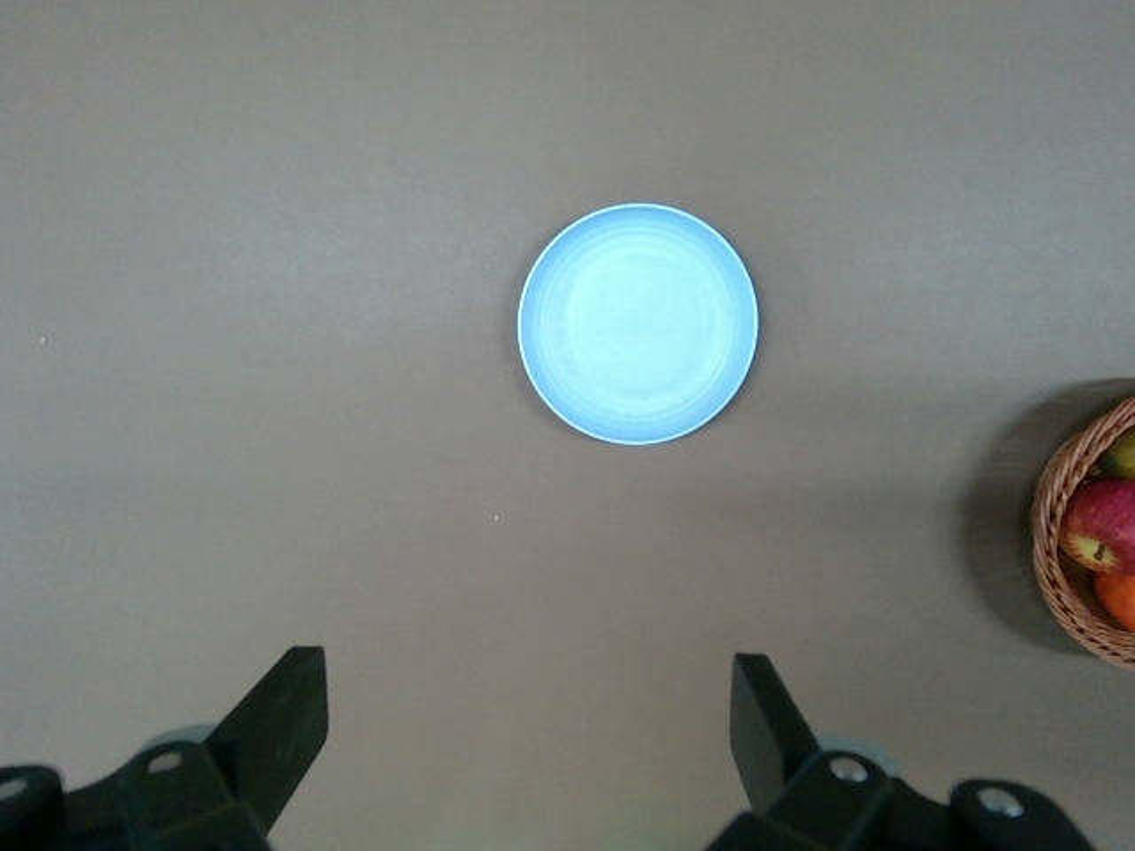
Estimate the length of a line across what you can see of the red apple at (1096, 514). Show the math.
True size ~ 6.9 cm
Endpoints: (1096, 481), (1096, 569)
Apparent size = 569 - 481 = 88 px
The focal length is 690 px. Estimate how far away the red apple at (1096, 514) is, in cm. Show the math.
Distance from the camera = focal length * true size / apparent size = 690 * 6.9 / 88 = 54.1 cm
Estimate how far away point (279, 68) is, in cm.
57.7
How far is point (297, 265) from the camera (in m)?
0.604
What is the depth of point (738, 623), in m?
0.633
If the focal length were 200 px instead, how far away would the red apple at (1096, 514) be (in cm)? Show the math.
Distance from the camera = focal length * true size / apparent size = 200 * 6.9 / 88 = 15.7 cm
